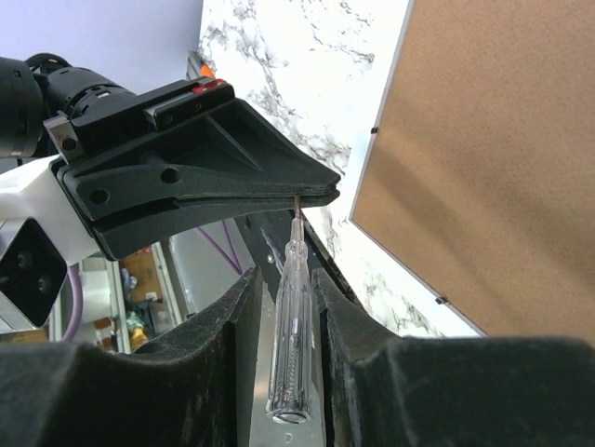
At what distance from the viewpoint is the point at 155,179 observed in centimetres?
17.0

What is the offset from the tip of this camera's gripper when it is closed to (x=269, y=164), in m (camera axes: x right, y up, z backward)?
(-0.010, 0.051, -0.038)

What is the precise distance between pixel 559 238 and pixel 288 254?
12.3 centimetres

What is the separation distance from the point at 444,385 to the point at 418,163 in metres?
0.213

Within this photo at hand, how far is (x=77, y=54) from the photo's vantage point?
630 millimetres

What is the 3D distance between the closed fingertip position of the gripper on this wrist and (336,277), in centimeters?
22.7

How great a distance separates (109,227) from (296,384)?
0.408 ft

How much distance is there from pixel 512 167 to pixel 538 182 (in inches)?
0.57

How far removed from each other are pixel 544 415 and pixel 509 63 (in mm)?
191

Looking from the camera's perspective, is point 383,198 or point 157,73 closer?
point 383,198

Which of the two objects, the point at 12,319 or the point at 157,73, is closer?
the point at 12,319

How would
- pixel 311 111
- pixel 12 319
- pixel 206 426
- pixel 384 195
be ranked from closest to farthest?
pixel 206 426
pixel 12 319
pixel 384 195
pixel 311 111

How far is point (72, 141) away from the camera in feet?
0.539

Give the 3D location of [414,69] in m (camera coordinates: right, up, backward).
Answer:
(0.070, 0.097, -0.223)

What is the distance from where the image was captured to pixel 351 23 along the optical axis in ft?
0.974

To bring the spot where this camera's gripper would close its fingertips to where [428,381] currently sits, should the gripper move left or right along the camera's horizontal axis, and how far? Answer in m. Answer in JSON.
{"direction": "right", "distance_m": 0.017}

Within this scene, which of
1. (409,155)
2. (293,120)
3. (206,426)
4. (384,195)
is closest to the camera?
(206,426)

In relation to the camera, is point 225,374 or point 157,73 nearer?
point 225,374

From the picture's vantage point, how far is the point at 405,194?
240 mm

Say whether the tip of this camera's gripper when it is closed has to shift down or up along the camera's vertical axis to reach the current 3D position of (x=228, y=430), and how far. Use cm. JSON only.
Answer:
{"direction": "down", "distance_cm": 3.4}

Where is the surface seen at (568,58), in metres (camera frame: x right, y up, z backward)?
(0.114, 0.072, -0.154)

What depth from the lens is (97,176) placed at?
0.160 m

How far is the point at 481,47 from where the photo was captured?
0.185m

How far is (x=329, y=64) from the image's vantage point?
1.080ft

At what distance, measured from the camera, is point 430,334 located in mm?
261

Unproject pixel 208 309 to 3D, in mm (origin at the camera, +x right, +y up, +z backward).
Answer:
(-25, -23, -99)

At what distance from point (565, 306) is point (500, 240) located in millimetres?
41
